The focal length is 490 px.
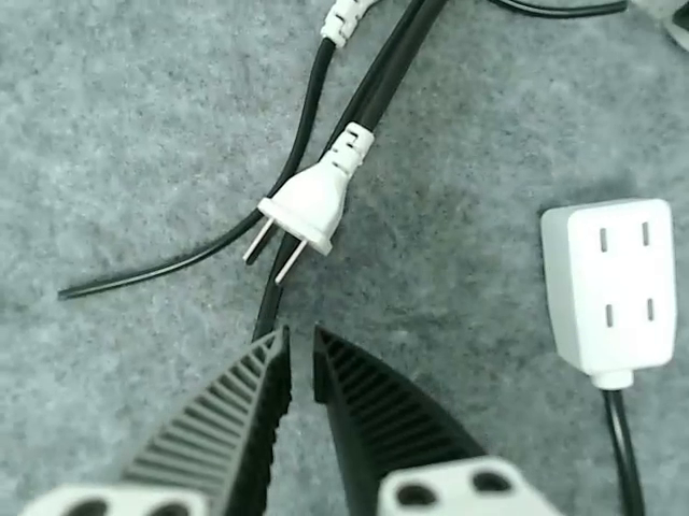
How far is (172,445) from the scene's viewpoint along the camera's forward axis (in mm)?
80

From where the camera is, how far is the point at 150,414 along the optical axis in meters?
0.13

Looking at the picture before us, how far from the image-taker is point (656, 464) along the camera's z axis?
14.2cm

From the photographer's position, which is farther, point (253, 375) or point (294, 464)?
point (294, 464)

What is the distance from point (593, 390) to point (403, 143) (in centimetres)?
8.7

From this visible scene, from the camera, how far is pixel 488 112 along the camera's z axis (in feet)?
0.45

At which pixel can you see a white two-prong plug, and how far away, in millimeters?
[307,208], 121 millimeters

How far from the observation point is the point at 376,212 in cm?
13.5

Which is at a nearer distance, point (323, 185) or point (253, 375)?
point (253, 375)

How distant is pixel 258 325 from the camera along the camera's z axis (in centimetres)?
12.8

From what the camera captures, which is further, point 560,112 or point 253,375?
point 560,112

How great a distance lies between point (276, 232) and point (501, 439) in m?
0.08

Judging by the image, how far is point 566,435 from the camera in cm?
13.6

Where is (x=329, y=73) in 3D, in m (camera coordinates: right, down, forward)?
(-0.001, -0.050, 0.136)

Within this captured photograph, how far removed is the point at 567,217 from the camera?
12.1cm

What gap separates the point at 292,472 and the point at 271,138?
9.1 cm

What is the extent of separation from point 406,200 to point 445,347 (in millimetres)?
42

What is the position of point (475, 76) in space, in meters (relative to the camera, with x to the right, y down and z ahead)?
(0.040, -0.049, 0.137)
